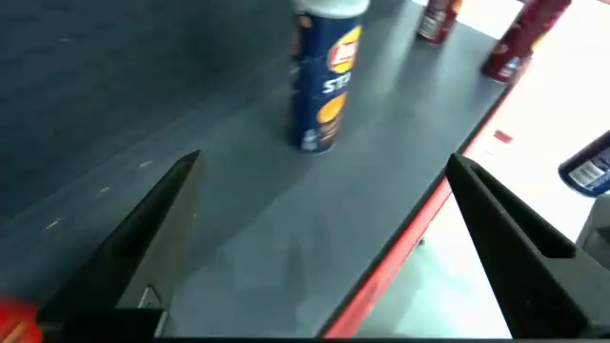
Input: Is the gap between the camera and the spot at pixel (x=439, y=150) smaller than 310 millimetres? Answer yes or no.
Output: No.
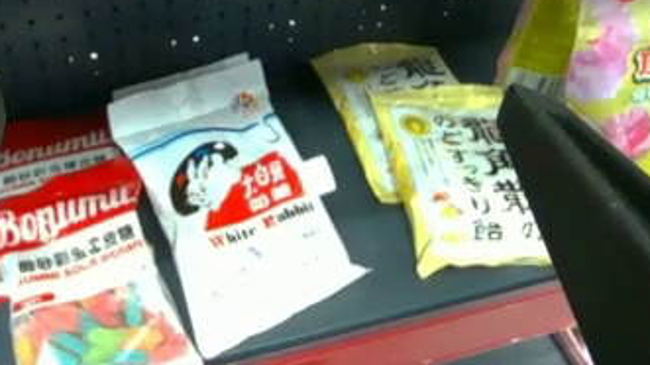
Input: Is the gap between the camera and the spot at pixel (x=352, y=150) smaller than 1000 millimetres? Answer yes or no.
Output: Yes.
